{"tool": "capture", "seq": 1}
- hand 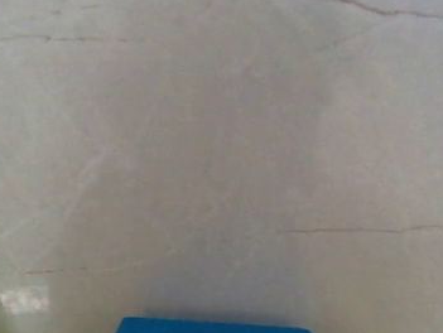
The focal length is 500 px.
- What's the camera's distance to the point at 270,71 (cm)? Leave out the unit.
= 7.6
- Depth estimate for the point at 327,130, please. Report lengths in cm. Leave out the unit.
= 7.8
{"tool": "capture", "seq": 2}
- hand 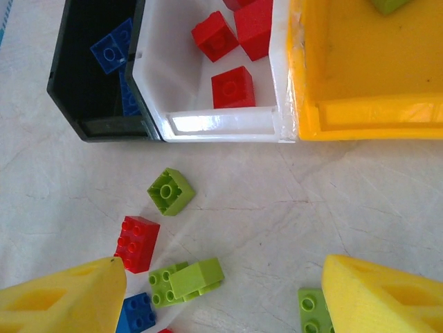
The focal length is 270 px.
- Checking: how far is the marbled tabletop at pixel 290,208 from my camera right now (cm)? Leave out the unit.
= 21.5
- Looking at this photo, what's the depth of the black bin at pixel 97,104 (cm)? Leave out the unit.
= 31.0
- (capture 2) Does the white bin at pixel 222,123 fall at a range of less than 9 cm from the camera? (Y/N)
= N.
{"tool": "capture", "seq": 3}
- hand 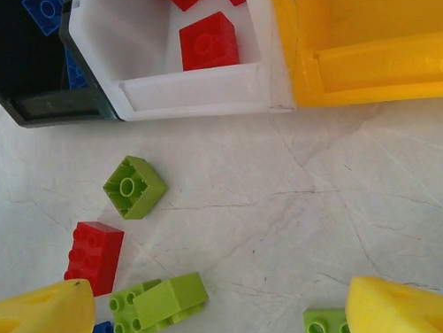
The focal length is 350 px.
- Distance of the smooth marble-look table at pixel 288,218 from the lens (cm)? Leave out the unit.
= 20.4
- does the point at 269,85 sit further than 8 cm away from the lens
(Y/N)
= Y.
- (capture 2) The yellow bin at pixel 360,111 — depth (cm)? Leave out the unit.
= 16.2
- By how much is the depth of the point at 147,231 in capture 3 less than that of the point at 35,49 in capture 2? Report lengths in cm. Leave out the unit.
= 21.0
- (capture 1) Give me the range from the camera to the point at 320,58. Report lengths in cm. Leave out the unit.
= 7.5
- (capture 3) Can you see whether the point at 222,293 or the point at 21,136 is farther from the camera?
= point at 21,136
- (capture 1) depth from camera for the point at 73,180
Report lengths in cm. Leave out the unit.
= 8.0
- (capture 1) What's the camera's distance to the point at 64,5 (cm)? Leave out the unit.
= 7.4
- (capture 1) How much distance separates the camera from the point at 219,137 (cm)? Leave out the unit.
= 7.8
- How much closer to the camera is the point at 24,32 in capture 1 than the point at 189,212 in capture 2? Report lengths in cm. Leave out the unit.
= 18.4
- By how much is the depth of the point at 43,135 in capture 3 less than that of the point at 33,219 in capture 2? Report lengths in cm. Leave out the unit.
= 5.7
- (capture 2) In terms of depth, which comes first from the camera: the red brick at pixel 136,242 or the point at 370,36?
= point at 370,36
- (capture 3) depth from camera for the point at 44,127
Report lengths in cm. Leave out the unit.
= 32.6
